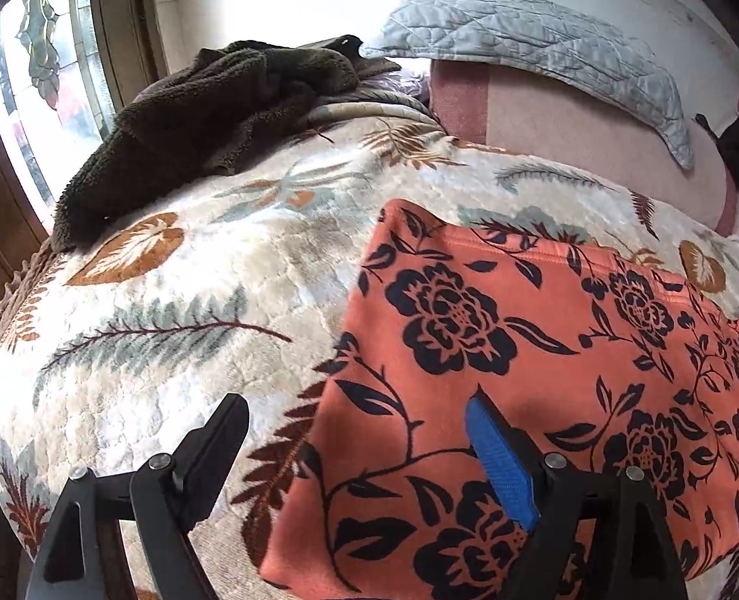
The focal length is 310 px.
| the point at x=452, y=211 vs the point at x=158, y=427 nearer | The point at x=158, y=427. |
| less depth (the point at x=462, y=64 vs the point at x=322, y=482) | The point at x=322, y=482. |
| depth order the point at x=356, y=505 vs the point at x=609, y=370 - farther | The point at x=609, y=370. |
